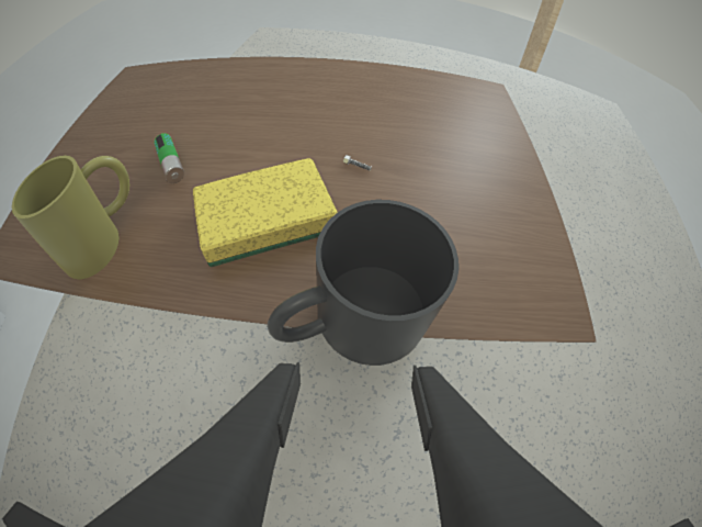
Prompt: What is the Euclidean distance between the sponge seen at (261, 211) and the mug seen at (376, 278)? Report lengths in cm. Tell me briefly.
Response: Close to 10.8 cm.

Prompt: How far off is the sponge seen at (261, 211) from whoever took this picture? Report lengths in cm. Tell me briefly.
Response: Approximately 28.8 cm.

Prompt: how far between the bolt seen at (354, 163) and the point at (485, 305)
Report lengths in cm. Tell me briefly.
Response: Best guess: 18.9 cm.

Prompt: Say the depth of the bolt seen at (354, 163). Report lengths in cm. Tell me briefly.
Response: The bolt seen at (354, 163) sits about 35.8 cm away.

